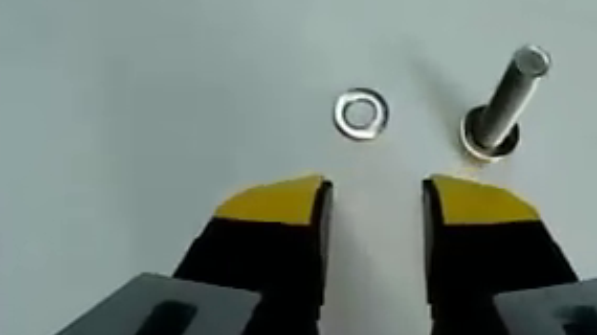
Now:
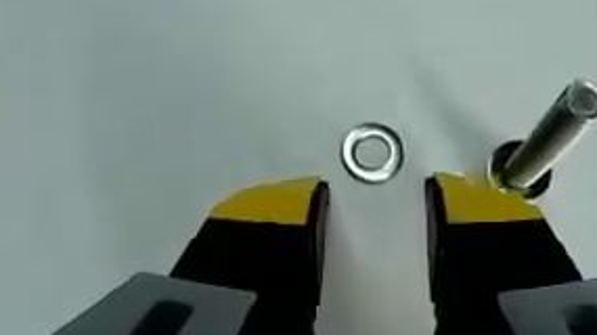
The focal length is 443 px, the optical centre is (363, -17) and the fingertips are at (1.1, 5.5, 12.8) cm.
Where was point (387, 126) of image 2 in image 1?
[375, 91]
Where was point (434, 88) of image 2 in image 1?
[424, 66]
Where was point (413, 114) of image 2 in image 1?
[401, 85]
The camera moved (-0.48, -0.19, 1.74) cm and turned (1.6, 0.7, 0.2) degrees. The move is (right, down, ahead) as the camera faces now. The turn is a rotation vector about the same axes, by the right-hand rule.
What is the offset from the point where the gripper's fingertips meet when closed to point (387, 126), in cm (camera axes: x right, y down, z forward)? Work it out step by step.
In image 1: (375, 91)
Lens distortion: too large to triangulate
Estimated depth ≈ 13.4 cm
Right of the camera ≈ 0.7 cm
Down from the camera ≈ 4.5 cm
From the fingertips = (right, down, depth) − fingertips = (0.7, 4.5, 13.4) − (1.1, 5.5, 12.8) = (-0.4, -1.0, 0.6) cm
Would the fingertips close on that exact spot? maybe
